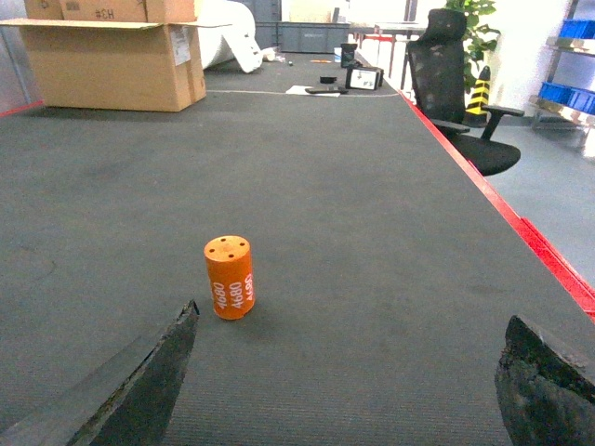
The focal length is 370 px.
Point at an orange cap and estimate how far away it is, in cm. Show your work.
Pixel: (228, 257)
Opposite edges: (225, 236), (235, 319)
Size in pixels = sqrt((235 - 225)^2 + (319 - 236)^2) = 84 px
True size: about 8.8 cm
Depth = focal length * true size / size in pixels = 370 * 8.8 / 84 = 38.8 cm
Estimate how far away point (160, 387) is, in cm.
8.1
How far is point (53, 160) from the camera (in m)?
0.805
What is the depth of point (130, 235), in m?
0.543
